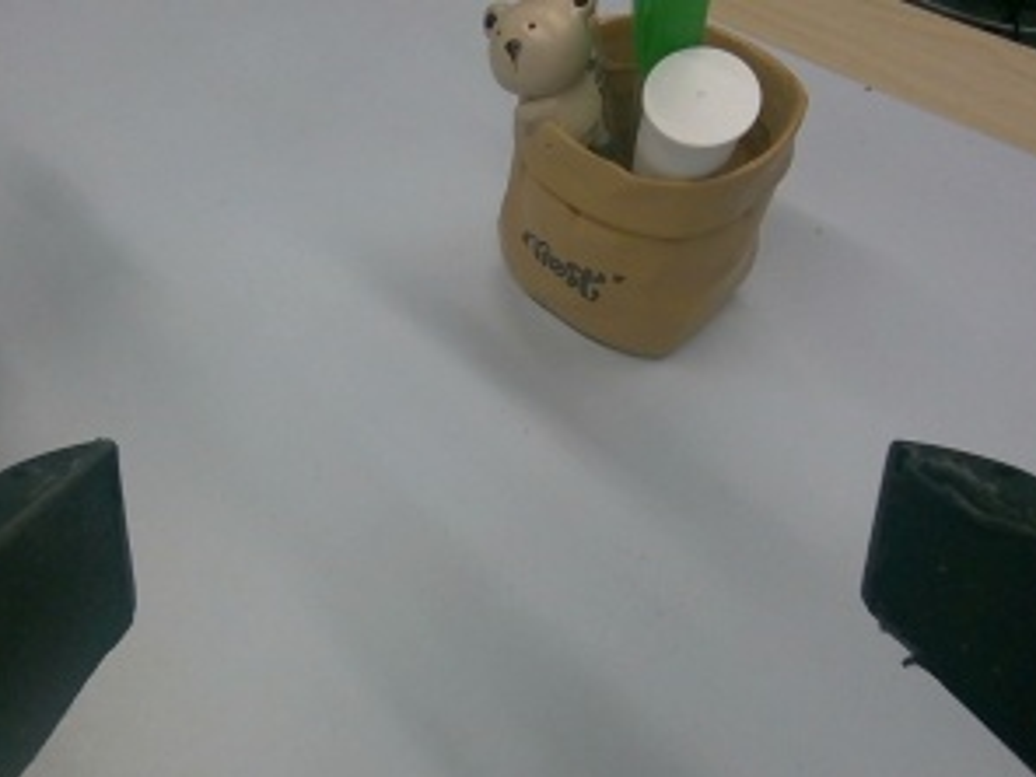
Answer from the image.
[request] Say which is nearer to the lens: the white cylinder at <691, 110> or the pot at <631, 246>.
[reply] The white cylinder.
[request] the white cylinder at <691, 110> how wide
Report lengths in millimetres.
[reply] 26 mm.
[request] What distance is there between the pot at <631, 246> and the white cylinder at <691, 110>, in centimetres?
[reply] 4.3 cm.
